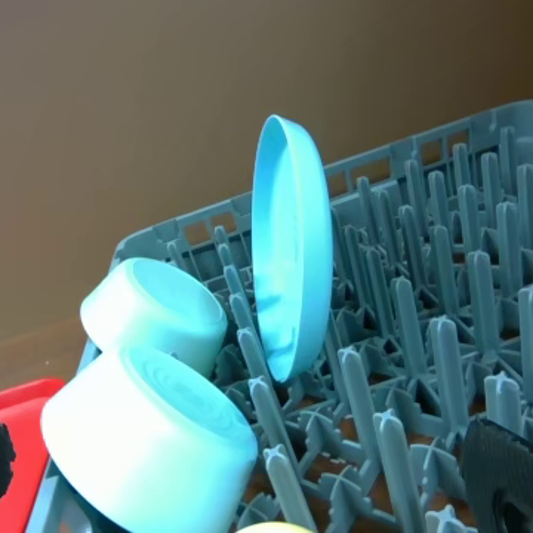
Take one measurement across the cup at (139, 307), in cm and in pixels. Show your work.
Actual span ≈ 10.7 cm
Edge pixels: (89, 295), (226, 330)
Apparent span = √((226 - 89)² + (330 - 295)²) = 141 px
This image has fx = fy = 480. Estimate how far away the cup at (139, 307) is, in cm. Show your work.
Distance from the camera = focal length · actual span / apparent span = 480 · 10.7 / 141 = 36.4 cm
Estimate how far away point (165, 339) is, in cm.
33.6
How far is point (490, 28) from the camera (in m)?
0.547
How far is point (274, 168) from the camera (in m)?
0.391
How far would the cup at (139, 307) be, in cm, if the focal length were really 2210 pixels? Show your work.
Distance from the camera = focal length · actual span / apparent span = 2210 · 10.7 / 141 = 167.7 cm
